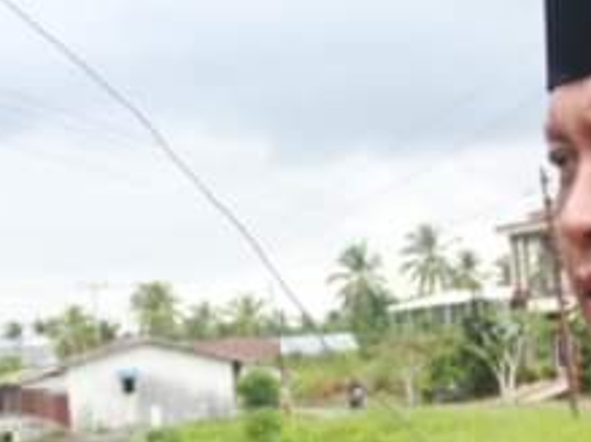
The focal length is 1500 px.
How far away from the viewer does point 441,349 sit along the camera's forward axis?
41565mm

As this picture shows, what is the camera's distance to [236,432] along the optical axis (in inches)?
1244

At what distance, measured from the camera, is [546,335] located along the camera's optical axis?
1582 inches

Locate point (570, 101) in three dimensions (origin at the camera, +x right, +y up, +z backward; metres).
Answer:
(0.32, 0.14, -1.84)

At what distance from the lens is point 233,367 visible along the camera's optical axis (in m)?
52.0

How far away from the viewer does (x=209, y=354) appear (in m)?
52.5

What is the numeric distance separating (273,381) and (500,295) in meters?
13.9

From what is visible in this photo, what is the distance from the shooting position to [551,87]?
1.91 m

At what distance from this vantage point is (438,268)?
6595cm

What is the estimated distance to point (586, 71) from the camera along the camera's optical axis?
184 centimetres

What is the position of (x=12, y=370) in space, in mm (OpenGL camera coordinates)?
(-13011, -6903, -67961)

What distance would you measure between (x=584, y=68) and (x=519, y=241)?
5575 centimetres

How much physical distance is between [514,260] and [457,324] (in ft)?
41.6

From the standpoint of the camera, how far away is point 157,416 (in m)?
50.9

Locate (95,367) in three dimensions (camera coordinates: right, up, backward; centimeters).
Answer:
(-701, -519, -5235)

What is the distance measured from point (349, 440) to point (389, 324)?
80.4 ft
